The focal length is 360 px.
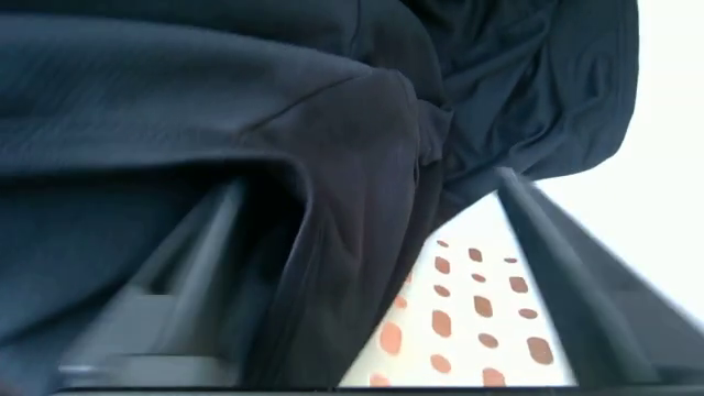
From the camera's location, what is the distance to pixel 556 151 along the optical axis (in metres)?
0.316

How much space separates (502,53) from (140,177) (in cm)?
30.2

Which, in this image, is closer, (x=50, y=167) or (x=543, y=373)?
(x=50, y=167)

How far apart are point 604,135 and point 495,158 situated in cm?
9.0

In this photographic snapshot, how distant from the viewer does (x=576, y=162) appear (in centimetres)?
31.6

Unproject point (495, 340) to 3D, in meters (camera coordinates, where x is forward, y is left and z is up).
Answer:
(0.222, -0.090, -0.088)

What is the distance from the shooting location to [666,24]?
0.262 meters

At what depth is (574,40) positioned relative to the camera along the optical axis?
29.1 centimetres

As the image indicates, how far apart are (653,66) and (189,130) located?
34.8 cm

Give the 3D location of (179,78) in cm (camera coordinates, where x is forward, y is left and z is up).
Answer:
(10.2, 4.9, 3.5)

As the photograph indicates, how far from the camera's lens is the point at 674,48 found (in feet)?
0.875

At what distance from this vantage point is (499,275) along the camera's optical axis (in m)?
0.281

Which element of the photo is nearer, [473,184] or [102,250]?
[102,250]

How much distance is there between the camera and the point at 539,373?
0.202 m

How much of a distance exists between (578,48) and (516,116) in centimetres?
6.9

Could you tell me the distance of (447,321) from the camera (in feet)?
0.752

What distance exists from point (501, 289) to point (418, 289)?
0.220ft

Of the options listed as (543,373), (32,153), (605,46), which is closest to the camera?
(32,153)

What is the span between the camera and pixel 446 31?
302 mm

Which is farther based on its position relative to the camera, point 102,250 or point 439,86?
point 439,86

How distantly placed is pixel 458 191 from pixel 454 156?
3.5 centimetres

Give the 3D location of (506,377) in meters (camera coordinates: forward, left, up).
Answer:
(0.199, -0.087, -0.100)

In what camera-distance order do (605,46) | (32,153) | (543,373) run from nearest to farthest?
(32,153) < (543,373) < (605,46)
